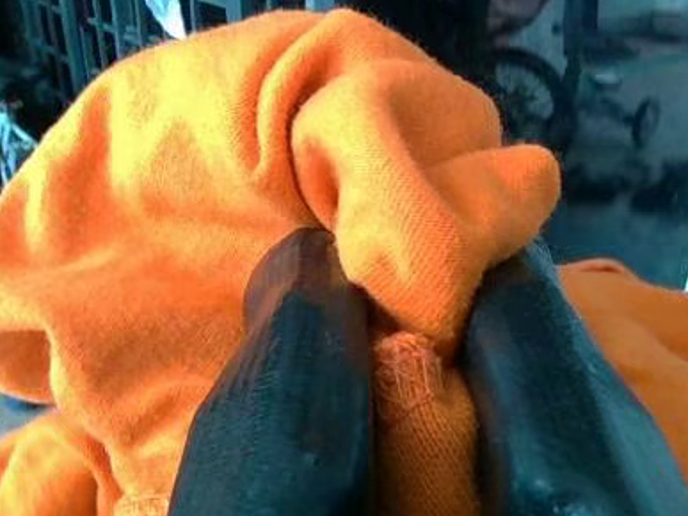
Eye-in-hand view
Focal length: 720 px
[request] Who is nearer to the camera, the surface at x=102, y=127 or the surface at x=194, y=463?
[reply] Pretty sure it's the surface at x=194, y=463.
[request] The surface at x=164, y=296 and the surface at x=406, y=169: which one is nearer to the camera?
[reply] That's the surface at x=406, y=169.
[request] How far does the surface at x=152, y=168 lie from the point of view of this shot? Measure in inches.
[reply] 4.1 inches, roughly.
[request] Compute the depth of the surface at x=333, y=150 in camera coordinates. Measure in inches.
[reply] 3.1 inches, roughly.
